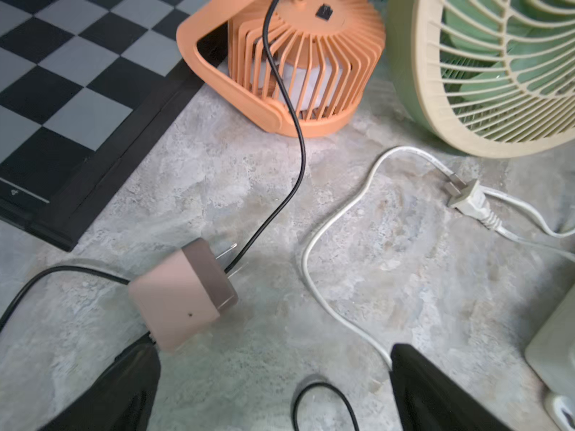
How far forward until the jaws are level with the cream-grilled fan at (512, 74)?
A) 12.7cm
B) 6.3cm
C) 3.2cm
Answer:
A) 12.7cm
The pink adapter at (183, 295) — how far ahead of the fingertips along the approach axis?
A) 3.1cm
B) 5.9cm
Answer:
A) 3.1cm
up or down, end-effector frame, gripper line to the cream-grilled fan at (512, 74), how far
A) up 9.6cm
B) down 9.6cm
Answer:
A) up 9.6cm
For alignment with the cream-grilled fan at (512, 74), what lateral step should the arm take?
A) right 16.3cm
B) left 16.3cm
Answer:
A) right 16.3cm
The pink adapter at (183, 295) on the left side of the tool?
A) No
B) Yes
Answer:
B) Yes
